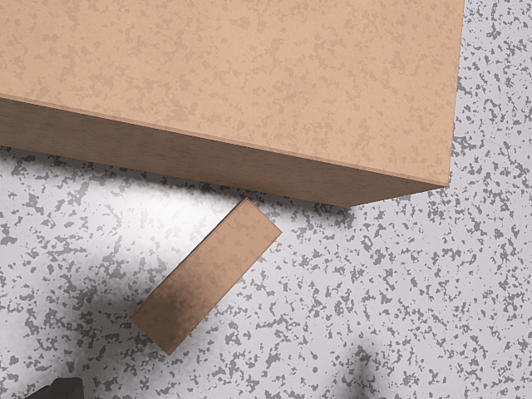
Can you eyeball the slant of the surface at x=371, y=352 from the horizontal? 0°
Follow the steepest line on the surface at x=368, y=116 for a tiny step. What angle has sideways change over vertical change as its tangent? 90°
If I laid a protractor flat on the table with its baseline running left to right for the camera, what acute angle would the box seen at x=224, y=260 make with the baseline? 47°
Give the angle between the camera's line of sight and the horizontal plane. 76°
